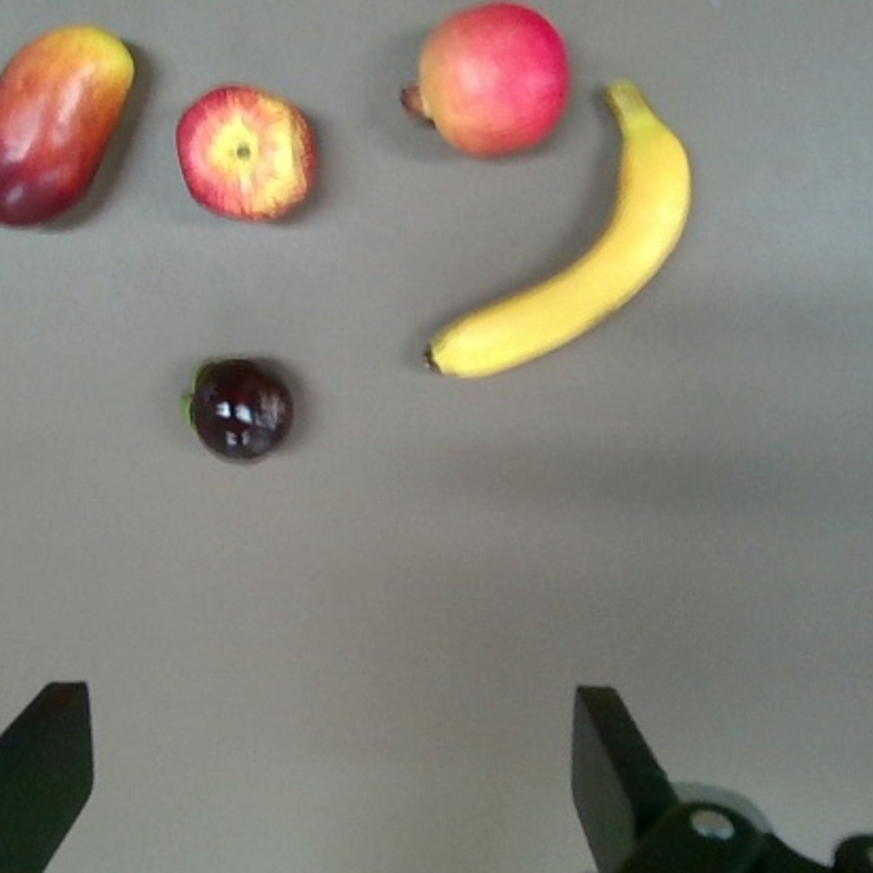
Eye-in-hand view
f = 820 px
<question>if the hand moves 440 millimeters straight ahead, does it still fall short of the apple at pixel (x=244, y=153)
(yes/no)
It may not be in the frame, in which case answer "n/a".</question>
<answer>no</answer>
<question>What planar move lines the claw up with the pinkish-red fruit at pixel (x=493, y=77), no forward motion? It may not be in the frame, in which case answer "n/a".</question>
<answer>right 64 millimeters; up 209 millimeters</answer>
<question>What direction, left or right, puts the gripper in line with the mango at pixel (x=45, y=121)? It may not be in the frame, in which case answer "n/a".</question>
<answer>left</answer>
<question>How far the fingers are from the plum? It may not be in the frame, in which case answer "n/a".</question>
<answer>about 312 millimeters</answer>
